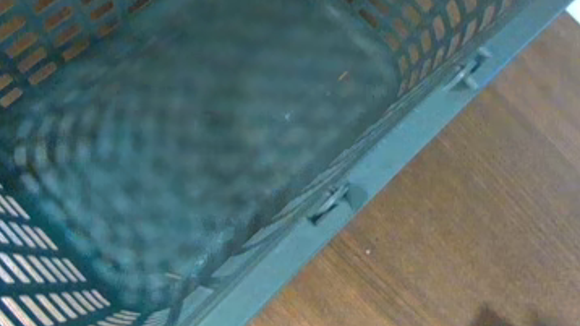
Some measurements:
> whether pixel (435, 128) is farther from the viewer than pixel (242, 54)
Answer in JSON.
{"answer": false}
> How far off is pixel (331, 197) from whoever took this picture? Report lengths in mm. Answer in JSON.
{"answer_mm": 230}
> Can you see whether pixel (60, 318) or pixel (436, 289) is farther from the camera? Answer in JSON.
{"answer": "pixel (436, 289)"}
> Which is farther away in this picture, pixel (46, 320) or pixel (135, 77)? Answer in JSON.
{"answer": "pixel (135, 77)"}
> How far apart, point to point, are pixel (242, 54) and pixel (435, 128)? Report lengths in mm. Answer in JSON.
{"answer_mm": 305}
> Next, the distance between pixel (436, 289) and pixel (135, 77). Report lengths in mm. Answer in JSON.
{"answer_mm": 360}
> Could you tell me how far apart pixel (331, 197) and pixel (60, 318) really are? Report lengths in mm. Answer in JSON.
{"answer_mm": 189}
